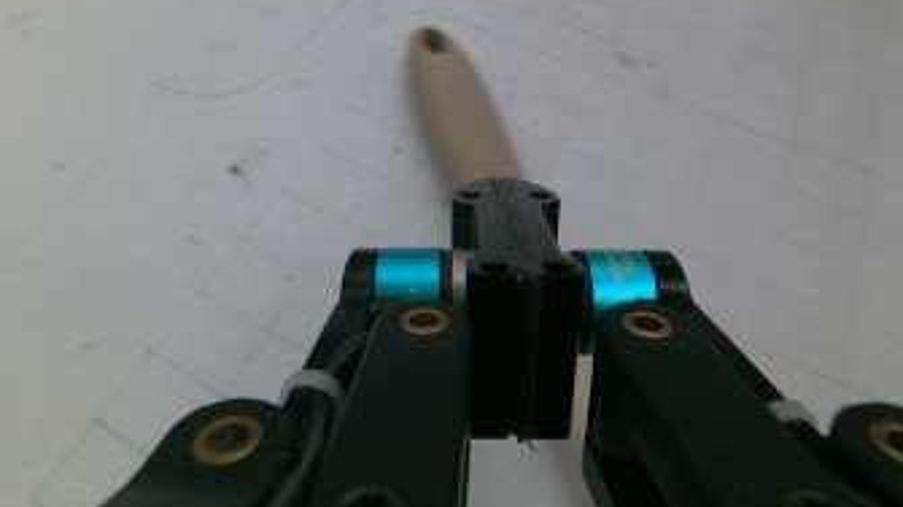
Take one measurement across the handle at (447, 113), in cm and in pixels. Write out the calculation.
Physical size ≈ 2.5 cm
Endpoints: (423, 124), (490, 95)
Size in the image = √((490 − 423)² + (124 − 95)²) = 73 px
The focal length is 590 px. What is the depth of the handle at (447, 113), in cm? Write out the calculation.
Depth = focal length × physical size ÷ size in the image = 590 × 2.5 ÷ 73 = 20.2 cm
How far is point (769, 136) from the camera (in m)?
0.204
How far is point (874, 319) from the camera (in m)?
0.167
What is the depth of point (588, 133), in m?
0.201
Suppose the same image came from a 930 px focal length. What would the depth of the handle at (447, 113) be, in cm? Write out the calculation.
Depth = focal length × physical size ÷ size in the image = 930 × 2.5 ÷ 73 = 31.8 cm
